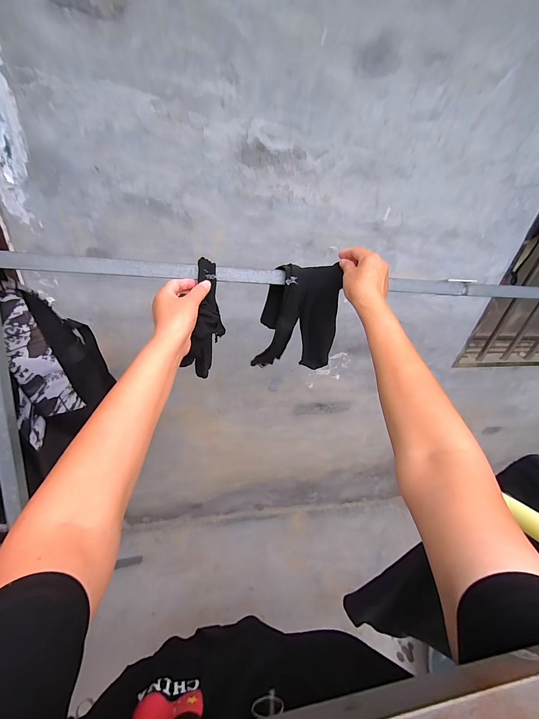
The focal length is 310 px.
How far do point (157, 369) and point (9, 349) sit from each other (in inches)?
13.55

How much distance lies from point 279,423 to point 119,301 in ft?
2.296

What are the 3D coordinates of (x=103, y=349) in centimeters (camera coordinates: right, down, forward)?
(-44.8, -2.6, 82.7)

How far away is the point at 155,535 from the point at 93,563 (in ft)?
4.510

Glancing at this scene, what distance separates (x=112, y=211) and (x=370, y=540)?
68.85 inches

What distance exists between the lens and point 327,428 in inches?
47.67

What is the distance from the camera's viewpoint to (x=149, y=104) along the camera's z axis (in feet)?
1.900

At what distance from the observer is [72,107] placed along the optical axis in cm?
56.3

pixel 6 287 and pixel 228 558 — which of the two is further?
pixel 228 558

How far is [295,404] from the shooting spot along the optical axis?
115.4 centimetres

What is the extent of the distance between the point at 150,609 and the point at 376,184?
65.05 inches

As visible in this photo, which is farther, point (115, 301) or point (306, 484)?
point (306, 484)

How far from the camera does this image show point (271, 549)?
1441 millimetres

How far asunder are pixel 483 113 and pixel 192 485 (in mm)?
1498

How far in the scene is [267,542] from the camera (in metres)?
1.457

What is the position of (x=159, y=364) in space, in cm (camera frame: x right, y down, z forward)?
(-13.1, 0.6, 36.5)

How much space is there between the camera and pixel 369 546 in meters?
1.551

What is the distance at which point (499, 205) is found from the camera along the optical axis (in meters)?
0.812

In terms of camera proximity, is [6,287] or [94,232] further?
[94,232]

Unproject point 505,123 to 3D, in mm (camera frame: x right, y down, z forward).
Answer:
(537, -537, 699)

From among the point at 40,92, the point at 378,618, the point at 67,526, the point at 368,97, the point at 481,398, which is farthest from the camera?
the point at 481,398

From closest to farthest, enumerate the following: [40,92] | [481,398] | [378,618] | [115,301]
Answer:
[40,92] < [115,301] < [378,618] < [481,398]

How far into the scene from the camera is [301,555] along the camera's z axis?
1436 millimetres
